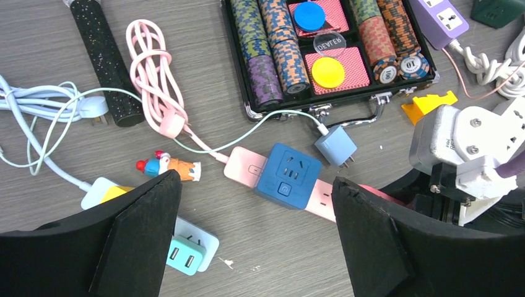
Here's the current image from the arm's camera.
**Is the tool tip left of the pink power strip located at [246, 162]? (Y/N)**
N

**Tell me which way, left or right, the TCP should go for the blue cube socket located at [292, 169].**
right

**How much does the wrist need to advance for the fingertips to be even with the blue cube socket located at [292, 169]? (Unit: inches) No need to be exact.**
4 in

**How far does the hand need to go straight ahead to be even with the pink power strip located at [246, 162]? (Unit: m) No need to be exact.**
0.13 m

